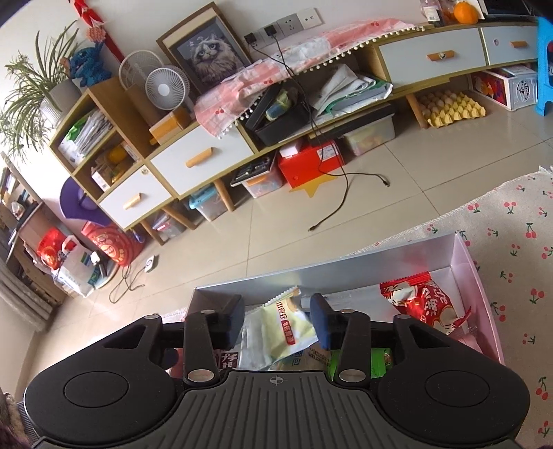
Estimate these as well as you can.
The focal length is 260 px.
What's the extra depth of the surface at column 110, row 159 beyond the surface at column 321, row 247? Answer in cm. No need to be exact.
26
Could you check which is nearer to the camera, the surface at column 78, row 165 or the surface at column 362, row 304?
surface at column 362, row 304
Estimate how far from the lens the surface at column 127, row 292 is. Answer in cm. No need to be exact.
111
If you stretched a string from the surface at column 78, row 165 straight to the surface at column 110, row 159, how long would it be? Answer in cm. No need to be exact.
17
Can you measure the surface at column 344, row 210 to the surface at column 362, row 304? Answer in cm. No need to be exact.
60
I want to know how far the surface at column 171, row 39 is from the camera. Answer in cm. No need to be exact.
74
How far away does the surface at column 344, row 210 sit from the point where this was shot? Answer in cm. No need to be exact.
77
